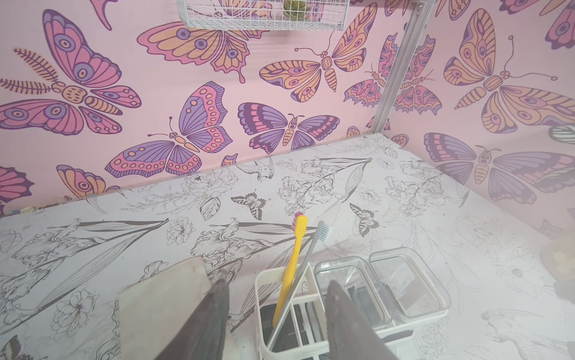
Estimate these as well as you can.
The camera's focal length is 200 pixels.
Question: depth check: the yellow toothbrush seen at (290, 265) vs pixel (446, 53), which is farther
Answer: pixel (446, 53)

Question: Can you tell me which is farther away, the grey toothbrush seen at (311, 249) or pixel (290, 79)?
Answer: pixel (290, 79)

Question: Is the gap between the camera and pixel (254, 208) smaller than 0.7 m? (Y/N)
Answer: Y

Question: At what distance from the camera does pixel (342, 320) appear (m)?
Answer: 0.070

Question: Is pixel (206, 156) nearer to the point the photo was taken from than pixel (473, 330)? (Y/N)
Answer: N

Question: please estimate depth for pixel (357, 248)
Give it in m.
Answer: 0.409

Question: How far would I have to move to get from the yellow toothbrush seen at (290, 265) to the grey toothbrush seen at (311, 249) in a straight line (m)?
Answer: 0.031

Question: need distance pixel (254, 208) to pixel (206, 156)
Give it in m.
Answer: 0.221

